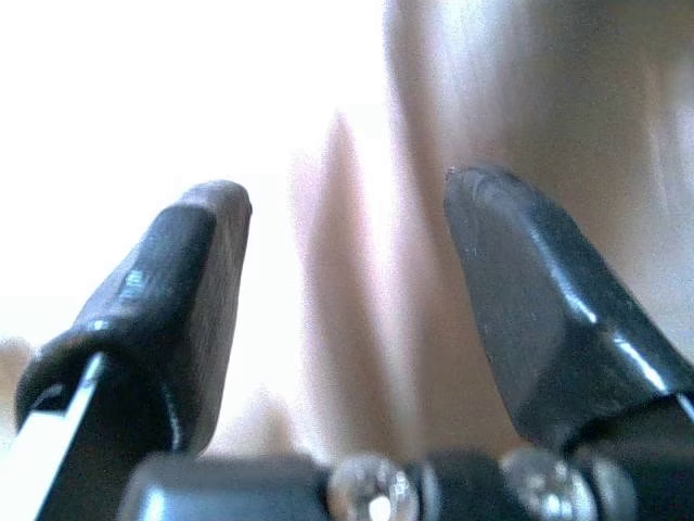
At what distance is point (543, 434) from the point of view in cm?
6.3

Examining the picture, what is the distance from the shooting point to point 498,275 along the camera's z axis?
0.07 m

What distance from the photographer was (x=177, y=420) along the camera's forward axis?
60 mm

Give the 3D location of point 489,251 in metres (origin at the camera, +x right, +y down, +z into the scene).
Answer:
(0.024, -0.001, 0.074)

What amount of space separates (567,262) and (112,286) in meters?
0.06

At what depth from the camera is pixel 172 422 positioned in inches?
2.37

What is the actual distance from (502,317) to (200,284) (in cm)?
4.7

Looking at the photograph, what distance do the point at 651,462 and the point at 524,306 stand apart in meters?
0.02

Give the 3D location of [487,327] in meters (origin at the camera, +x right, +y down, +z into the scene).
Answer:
(0.025, 0.013, 0.075)

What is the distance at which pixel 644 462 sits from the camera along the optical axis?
53mm

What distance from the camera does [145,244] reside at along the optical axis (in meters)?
0.06

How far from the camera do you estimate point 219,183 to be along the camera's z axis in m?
0.09

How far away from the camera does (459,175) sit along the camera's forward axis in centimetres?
9.0

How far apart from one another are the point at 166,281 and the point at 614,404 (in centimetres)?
6.0

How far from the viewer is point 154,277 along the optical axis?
5.8cm

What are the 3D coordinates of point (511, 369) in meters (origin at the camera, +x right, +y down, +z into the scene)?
(0.026, 0.018, 0.069)
